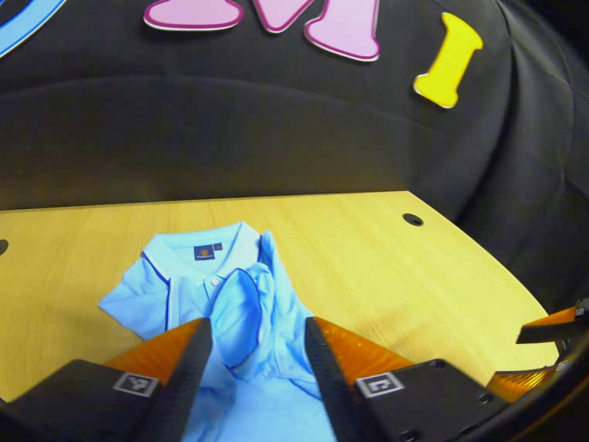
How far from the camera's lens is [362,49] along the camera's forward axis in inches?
11.00

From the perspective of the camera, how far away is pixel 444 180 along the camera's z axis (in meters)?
0.629

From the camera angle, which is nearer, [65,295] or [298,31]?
[65,295]

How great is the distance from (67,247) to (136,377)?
1.067ft

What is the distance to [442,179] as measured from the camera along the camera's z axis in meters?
0.621

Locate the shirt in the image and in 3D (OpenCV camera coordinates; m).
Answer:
[229,330], at (-0.060, 0.123, 0.212)

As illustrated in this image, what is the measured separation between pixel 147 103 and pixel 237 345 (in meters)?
0.330

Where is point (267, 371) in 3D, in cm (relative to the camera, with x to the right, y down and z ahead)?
(-1.7, 15.2, 17.8)

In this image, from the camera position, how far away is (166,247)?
300 mm

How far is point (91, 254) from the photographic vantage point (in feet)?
0.821

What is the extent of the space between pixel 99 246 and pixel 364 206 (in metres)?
0.503

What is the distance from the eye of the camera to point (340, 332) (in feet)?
0.420

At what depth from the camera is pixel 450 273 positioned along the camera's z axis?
360 mm

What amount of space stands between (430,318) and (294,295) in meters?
0.195

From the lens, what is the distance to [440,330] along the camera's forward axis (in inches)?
9.90

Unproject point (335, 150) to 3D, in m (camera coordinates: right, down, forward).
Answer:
(0.078, -0.145, 0.426)

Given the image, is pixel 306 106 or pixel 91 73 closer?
pixel 91 73

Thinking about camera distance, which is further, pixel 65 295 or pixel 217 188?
pixel 217 188
